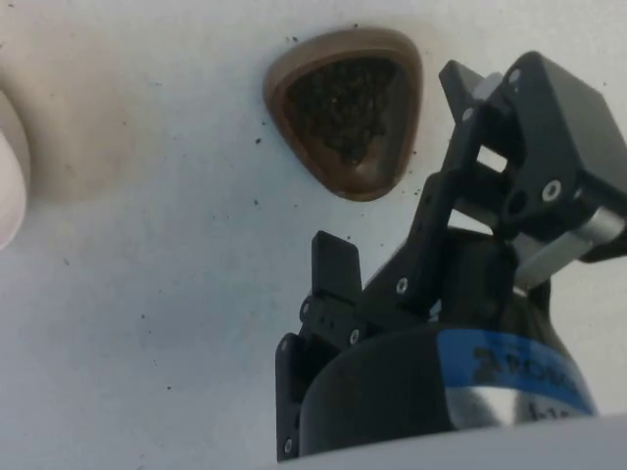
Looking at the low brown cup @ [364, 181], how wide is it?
2.8 inches
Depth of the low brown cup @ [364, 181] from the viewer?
12.9 inches
